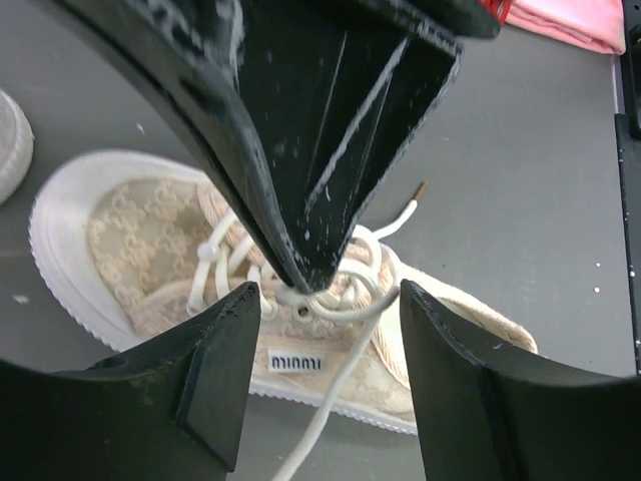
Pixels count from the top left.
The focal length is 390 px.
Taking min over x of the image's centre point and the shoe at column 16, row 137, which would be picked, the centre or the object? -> the object
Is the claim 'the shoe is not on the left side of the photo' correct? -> no
